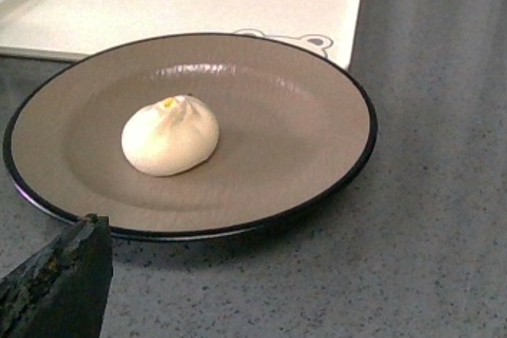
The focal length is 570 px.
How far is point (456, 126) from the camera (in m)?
0.428
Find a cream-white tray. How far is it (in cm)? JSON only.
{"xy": [92, 5], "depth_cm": 63.4}
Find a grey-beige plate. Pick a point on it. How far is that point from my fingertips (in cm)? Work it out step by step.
Where the fingertips would meet: pixel (330, 232), depth ~ 10.0 cm
Grey-beige plate: pixel (295, 118), depth ~ 38.3 cm
Forward = object depth - fingertip depth = 38.3 - 10.0 = 28.3 cm
Right of the fingertips ~ -0.1 cm
Down from the fingertips ~ -1.3 cm
Straight-line distance = sqrt(forward**2 + right**2 + down**2) = sqrt(28.3**2 + (-0.1)**2 + (-1.3)**2) = 28.3 cm
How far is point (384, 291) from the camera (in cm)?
29.2
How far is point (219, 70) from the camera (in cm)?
42.8
